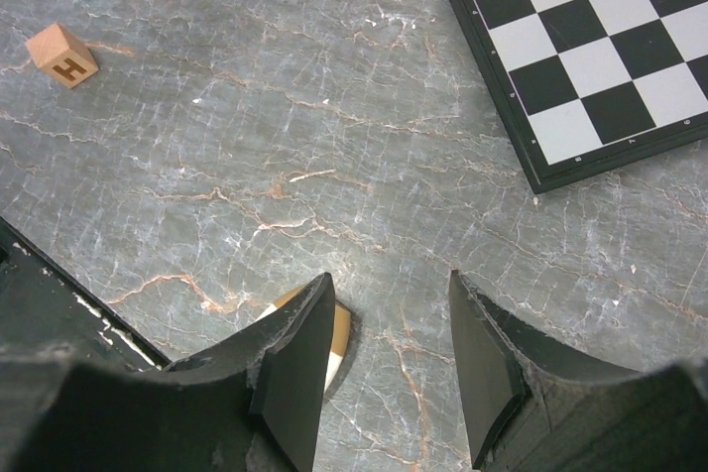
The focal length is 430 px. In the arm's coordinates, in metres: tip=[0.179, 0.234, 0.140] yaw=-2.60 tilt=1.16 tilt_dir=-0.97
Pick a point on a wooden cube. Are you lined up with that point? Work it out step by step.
Wooden cube: at (62, 58)
Spot straight below the gripper: (419, 315)
Error right in the image ~ -0.272 m
Error up in the image ~ 0.198 m
Image right, in the arm's axes = (cos(yaw), sin(yaw)) = (cos(-2.60), sin(-2.60)) = (-0.857, -0.516)
Image up, in the arm's axes = (-sin(yaw), cos(yaw)) = (0.516, -0.857)
Move = error right * image right + error up * image up = -0.272 * (-0.857, -0.516) + 0.198 * (0.516, -0.857) = (0.335, -0.029) m
Goal = tip + move = (0.179, 0.234) + (0.335, -0.029) = (0.514, 0.205) m
Distance to move = sqrt(0.335**2 + (-0.029)**2) = 0.336 m
Lined up (within 0.02 m)? 0.336 >= 0.02, so no
